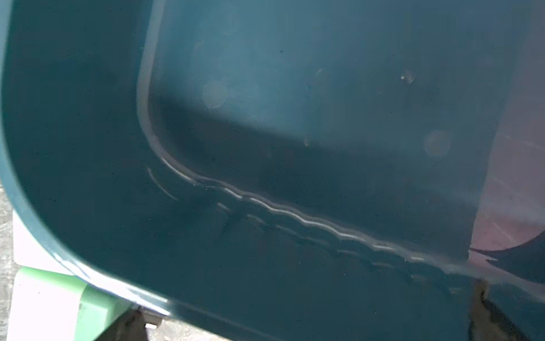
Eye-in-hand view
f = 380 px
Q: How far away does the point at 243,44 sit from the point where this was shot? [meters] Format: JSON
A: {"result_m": 0.163}
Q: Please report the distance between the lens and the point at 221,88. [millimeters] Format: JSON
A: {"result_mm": 168}
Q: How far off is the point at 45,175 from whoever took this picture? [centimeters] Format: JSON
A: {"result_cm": 13.0}
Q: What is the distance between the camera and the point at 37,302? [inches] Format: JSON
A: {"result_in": 6.9}
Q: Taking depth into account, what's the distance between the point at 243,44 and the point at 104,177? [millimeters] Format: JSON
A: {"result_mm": 74}
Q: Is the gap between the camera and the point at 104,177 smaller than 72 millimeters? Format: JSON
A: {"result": false}
